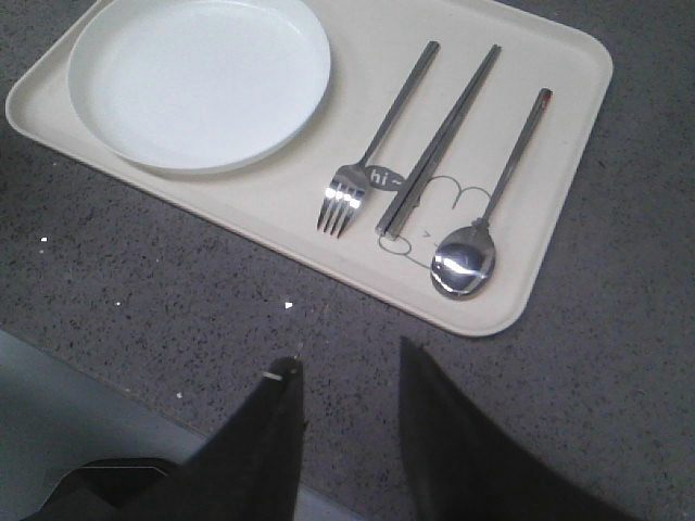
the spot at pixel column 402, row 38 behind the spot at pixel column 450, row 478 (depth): 0.34 metres
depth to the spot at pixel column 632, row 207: 0.35 metres
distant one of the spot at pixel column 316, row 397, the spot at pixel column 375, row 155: the spot at pixel column 375, row 155
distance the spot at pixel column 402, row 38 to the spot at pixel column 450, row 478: 0.39 metres
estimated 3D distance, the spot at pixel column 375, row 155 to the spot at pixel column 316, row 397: 0.17 metres
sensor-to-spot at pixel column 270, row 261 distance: 0.33 metres
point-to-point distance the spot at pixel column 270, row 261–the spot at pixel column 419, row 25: 0.23 metres
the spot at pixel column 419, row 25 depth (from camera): 0.42 metres
